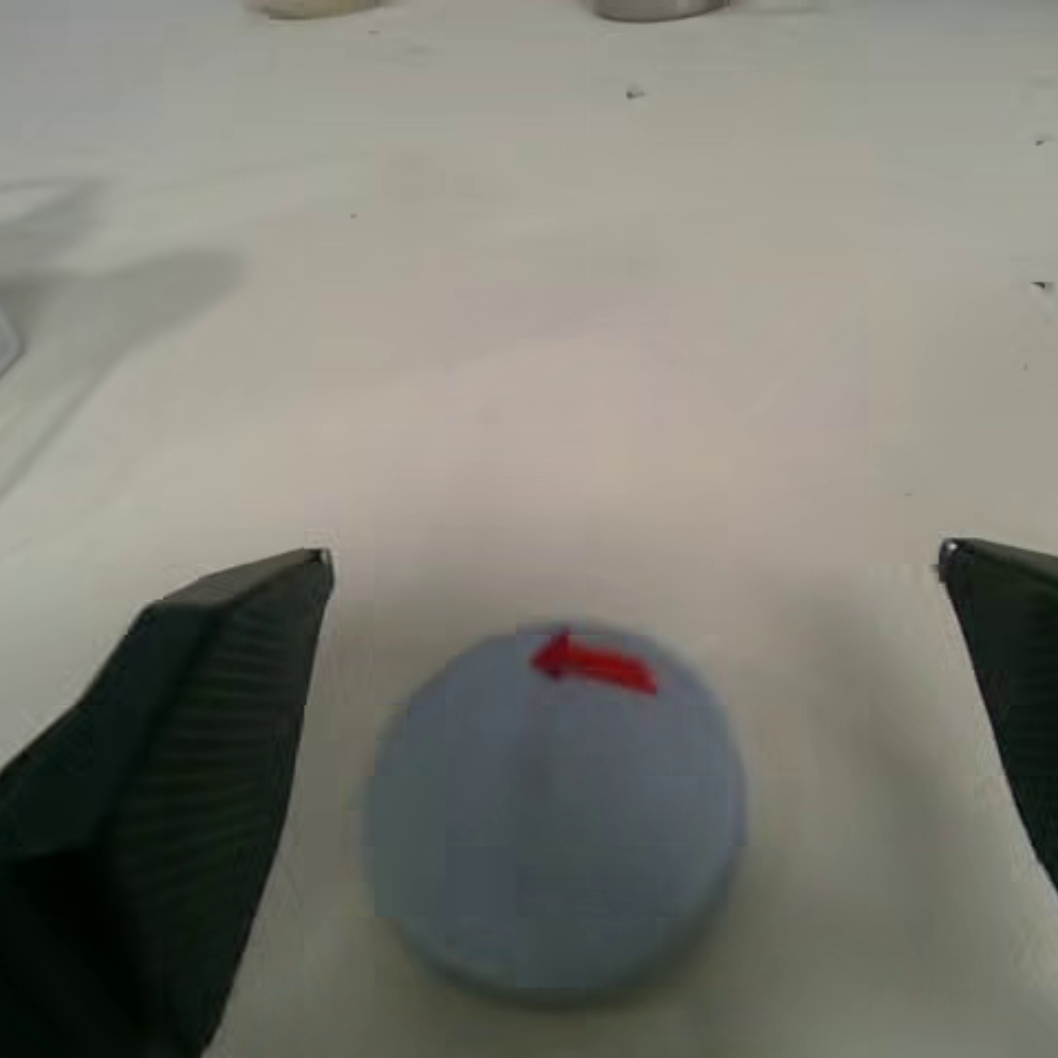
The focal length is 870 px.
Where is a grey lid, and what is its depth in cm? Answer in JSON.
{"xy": [554, 812], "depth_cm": 9.8}
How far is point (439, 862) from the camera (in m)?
0.10
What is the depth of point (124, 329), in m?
0.23
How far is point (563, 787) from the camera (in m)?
0.10
